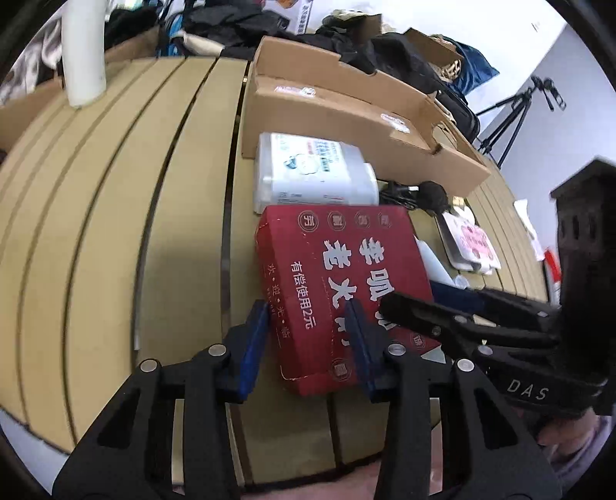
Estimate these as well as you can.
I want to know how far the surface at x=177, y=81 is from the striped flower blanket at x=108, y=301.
I can't see the striped flower blanket here.
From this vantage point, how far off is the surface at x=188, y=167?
17.4cm
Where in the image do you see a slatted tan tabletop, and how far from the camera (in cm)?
x=116, y=231, 12.9cm
